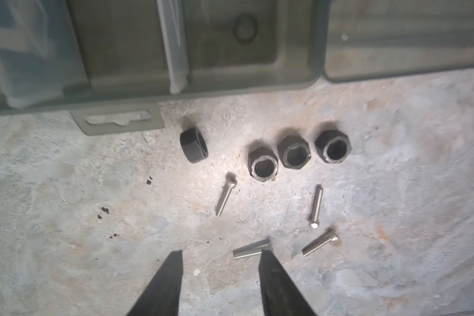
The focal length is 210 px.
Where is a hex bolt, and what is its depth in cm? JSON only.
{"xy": [329, 236], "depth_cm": 18.9}
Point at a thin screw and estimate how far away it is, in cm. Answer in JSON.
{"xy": [230, 182], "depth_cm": 16.2}
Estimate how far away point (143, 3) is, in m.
0.122
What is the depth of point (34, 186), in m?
0.162
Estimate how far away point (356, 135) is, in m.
0.160
